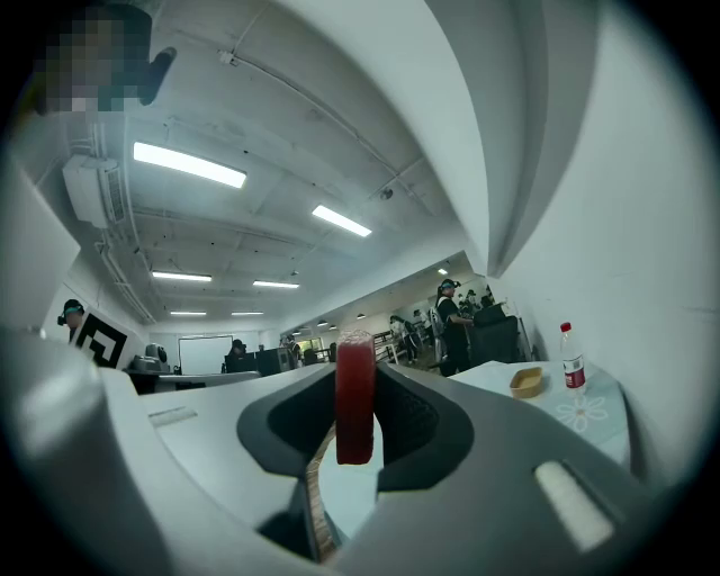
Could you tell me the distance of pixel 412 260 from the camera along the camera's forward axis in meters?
3.779

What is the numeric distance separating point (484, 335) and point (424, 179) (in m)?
2.432

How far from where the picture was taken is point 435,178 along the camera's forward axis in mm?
2418

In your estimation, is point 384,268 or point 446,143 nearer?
point 446,143

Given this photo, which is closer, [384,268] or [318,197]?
[318,197]

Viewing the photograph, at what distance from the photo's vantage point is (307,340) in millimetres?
6113

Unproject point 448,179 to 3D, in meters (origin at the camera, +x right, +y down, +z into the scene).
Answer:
(0.805, -0.947, 1.320)

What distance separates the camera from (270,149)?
1619 mm

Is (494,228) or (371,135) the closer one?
(494,228)

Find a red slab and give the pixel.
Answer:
(354, 395)

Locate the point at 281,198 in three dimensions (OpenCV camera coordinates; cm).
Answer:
(-132.0, -141.7, 254.9)

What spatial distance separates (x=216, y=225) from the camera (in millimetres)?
2611

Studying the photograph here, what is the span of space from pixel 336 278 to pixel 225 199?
3.665 m

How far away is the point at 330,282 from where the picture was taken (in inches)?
217.37

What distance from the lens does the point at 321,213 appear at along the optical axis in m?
2.290

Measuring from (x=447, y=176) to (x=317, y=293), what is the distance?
17.462 ft

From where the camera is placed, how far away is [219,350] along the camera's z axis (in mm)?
3235

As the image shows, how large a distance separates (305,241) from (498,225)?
3.775m
